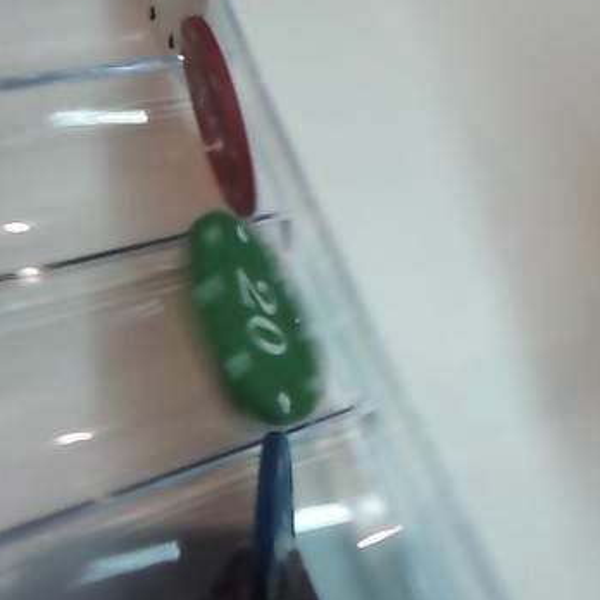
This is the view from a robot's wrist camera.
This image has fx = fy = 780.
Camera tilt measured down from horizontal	64 degrees
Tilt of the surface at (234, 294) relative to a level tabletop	22 degrees
